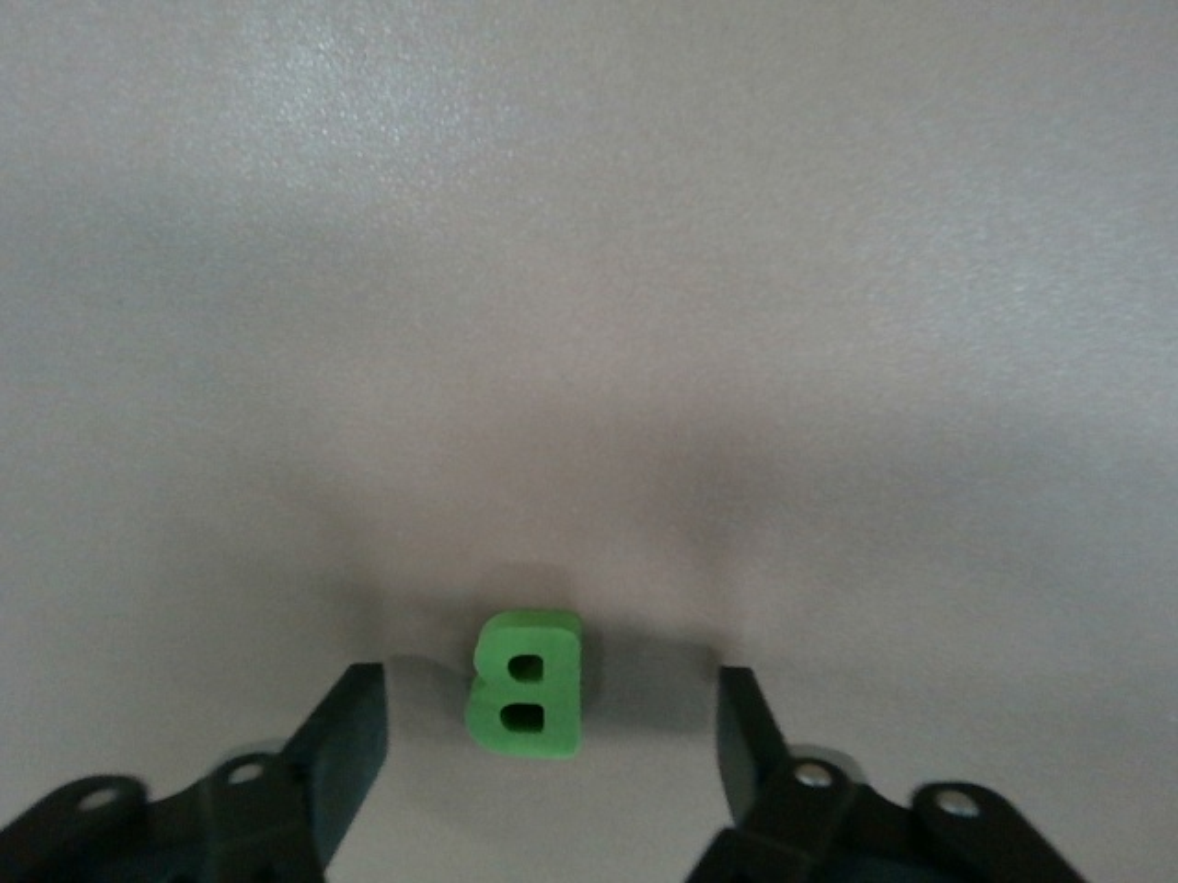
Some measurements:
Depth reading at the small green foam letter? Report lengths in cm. 15.0 centimetres
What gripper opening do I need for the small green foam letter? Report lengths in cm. 2.2 centimetres
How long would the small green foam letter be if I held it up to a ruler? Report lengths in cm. 3.2 centimetres
